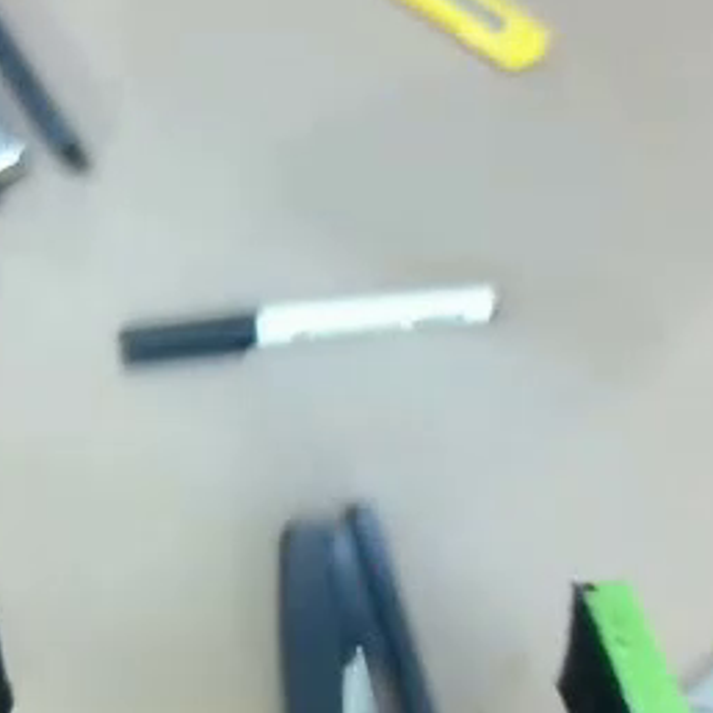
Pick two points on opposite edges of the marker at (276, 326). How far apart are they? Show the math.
True size ~ 13.6 cm
Edge pixels: (120, 345), (495, 300)
Apparent size = sqrt((495 - 120)**2 + (345 - 300)**2) = 378 px
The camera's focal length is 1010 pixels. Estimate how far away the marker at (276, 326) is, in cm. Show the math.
Distance from the camera = focal length * true size / apparent size = 1010 * 13.6 / 378 = 36.3 cm
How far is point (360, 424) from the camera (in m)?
0.36
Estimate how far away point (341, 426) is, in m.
0.36
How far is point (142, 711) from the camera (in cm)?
34.8
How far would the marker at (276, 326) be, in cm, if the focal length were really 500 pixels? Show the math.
Distance from the camera = focal length * true size / apparent size = 500 * 13.6 / 378 = 18.0 cm
